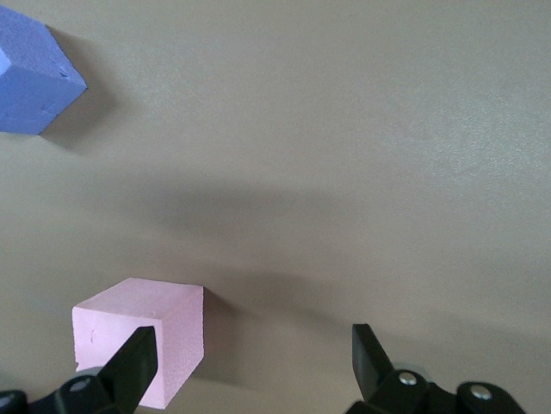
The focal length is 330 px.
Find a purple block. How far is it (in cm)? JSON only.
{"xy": [40, 82], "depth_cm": 22.1}
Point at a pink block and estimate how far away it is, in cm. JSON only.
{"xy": [106, 319], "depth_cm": 20.3}
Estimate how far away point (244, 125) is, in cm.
23.1
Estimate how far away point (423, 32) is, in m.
0.203
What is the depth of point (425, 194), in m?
0.214
